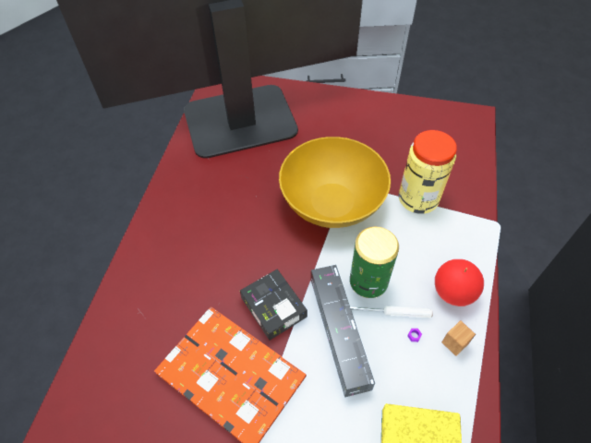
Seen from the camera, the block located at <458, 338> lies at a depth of 74.8cm.
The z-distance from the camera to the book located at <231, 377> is 74.8cm.
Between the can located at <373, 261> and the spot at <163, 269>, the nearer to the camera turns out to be the can located at <373, 261>.
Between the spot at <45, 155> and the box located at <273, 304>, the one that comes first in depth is the box located at <273, 304>.
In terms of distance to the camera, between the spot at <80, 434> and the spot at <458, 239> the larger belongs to the spot at <458, 239>.
